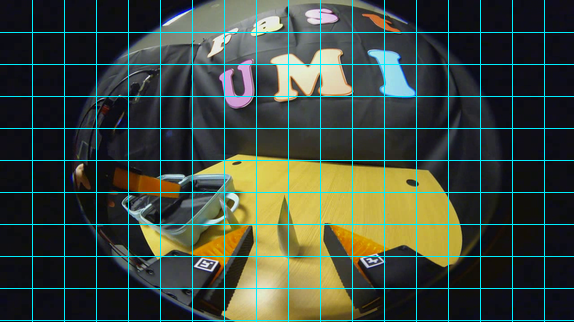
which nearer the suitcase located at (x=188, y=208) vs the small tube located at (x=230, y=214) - the small tube
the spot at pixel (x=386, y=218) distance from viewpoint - 26.5 cm
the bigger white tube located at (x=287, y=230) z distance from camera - 18.8 cm
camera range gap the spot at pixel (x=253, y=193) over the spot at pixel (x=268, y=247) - 22.1 cm
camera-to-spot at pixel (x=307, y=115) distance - 61.6 cm
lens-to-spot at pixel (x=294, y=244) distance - 20.5 cm
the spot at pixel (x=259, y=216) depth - 35.6 cm
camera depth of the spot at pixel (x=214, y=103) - 79.0 cm
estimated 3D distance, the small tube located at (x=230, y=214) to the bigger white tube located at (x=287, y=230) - 12.4 cm
